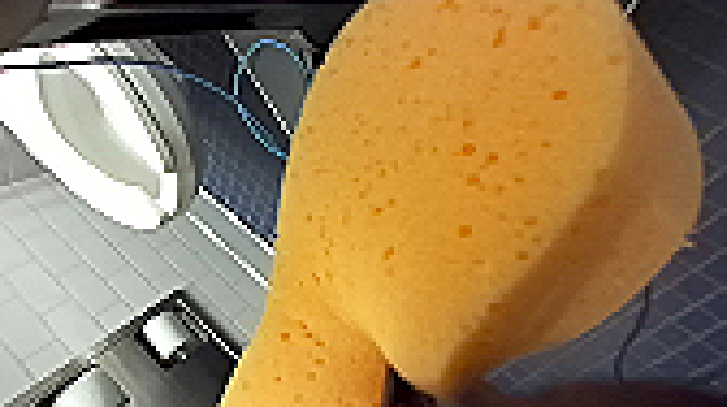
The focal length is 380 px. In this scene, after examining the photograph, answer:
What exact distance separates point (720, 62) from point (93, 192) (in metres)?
1.103

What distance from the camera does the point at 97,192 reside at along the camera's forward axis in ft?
2.620

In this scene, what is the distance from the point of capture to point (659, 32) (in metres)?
0.519

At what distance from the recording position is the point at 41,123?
2.468 ft

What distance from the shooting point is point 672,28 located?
0.512m

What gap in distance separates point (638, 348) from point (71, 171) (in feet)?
4.088

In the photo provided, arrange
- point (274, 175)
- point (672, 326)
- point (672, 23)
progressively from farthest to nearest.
point (274, 175), point (672, 326), point (672, 23)

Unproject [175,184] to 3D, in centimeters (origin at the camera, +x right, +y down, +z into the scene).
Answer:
(-32.0, -4.1, 67.8)

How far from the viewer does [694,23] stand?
1.639ft

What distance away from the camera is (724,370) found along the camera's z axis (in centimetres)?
71.4

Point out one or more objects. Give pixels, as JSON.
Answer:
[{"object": "sponge", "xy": [465, 188]}, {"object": "blue cable", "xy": [240, 101]}]

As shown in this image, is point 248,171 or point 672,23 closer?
point 672,23

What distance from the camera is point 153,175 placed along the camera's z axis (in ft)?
2.546

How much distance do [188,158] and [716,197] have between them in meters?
0.866

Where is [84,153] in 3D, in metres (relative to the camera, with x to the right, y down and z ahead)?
(-0.559, -0.111, 0.781)

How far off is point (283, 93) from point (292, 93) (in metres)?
0.017

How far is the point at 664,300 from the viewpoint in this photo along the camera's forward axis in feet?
2.357

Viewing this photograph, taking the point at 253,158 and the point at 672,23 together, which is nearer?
the point at 672,23
